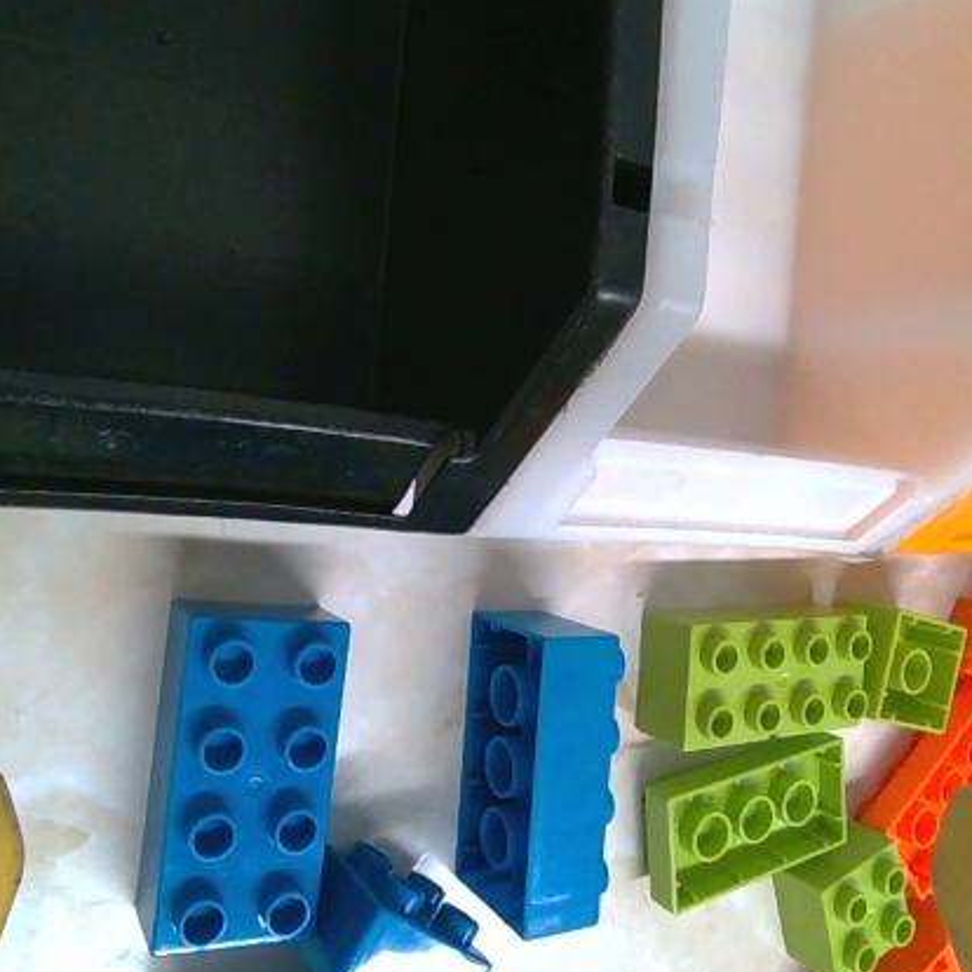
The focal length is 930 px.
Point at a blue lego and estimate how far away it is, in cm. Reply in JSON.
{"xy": [254, 677], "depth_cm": 17.5}
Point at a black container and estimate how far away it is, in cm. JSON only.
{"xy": [212, 214], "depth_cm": 18.3}
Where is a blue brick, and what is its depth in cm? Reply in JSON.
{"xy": [545, 672], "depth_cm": 19.0}
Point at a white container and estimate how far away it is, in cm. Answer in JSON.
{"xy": [879, 250], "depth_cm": 22.6}
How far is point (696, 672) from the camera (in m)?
0.225
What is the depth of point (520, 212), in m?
0.152
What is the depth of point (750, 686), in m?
0.234
